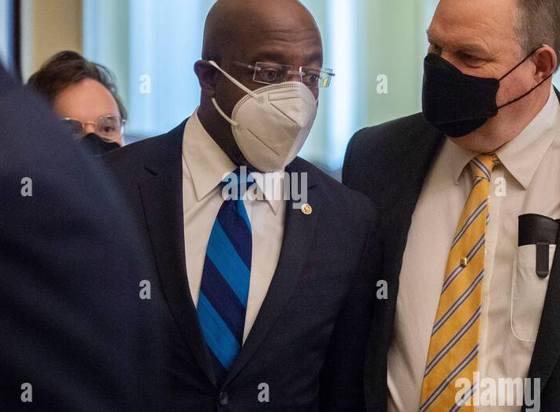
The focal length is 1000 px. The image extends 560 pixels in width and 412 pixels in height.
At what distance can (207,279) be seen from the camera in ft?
5.24

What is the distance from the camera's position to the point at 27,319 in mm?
690

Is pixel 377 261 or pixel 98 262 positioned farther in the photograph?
pixel 377 261

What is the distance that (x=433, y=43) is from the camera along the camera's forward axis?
5.71 ft

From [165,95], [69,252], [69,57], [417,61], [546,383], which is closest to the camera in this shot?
[69,252]

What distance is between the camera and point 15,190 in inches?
27.5

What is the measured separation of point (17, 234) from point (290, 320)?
904 mm

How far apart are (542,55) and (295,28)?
432 millimetres

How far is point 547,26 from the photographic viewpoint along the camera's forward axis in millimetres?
1753

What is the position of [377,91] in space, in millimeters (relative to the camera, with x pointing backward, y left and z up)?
(-5381, -521, 614)

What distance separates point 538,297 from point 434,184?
0.92 feet

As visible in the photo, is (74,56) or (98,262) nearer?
(98,262)

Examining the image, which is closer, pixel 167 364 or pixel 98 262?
pixel 98 262

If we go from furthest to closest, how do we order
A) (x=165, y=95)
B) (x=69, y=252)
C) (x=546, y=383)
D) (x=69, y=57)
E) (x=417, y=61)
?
1. (x=417, y=61)
2. (x=165, y=95)
3. (x=69, y=57)
4. (x=546, y=383)
5. (x=69, y=252)

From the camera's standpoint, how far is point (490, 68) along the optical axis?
170 cm

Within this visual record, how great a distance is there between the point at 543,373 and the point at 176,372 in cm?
57

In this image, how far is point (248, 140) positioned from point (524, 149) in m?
0.47

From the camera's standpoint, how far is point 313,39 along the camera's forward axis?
1698 millimetres

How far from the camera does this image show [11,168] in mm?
704

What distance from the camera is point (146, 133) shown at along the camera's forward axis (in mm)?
3411

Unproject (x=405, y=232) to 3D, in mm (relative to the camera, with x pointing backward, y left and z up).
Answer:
(-1701, -213, -46)

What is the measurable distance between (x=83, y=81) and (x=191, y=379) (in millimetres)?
1052

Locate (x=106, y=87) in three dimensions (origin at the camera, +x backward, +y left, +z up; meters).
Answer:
(-2.44, 0.43, 0.29)
